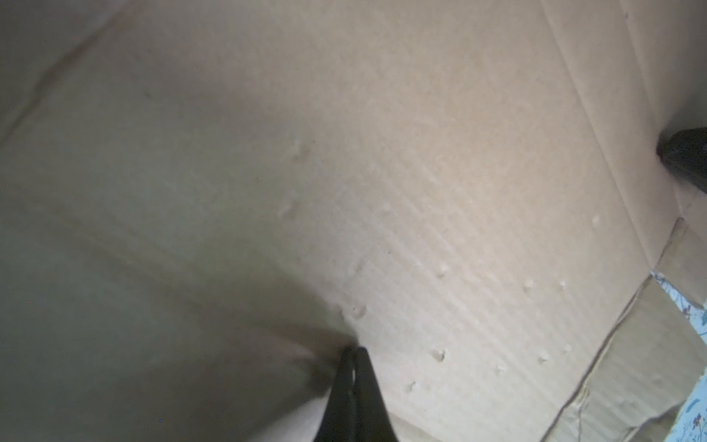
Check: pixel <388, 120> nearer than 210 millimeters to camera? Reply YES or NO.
YES

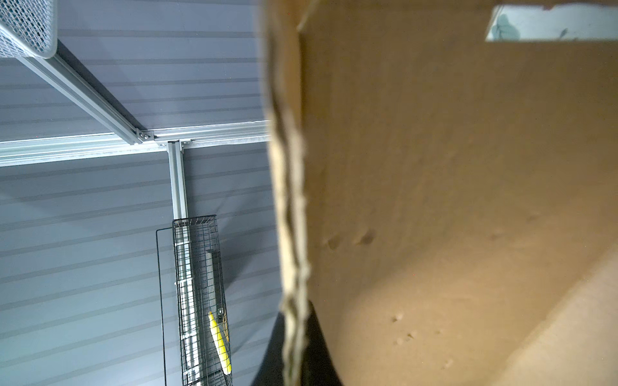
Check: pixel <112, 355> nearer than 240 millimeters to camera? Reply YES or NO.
NO

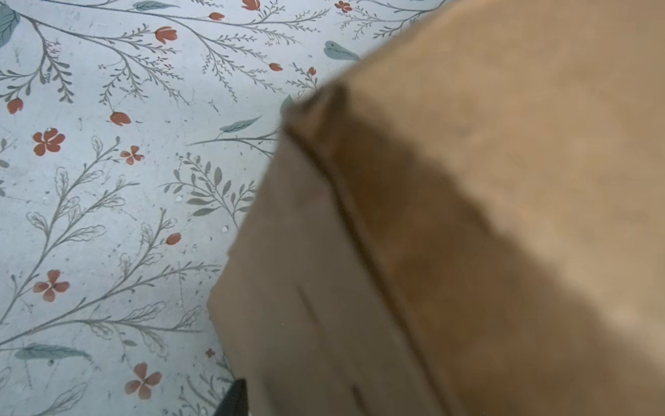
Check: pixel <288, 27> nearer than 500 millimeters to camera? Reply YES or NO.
YES

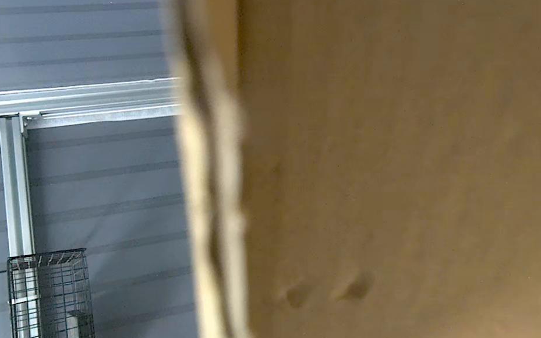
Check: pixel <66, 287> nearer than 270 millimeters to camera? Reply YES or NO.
NO

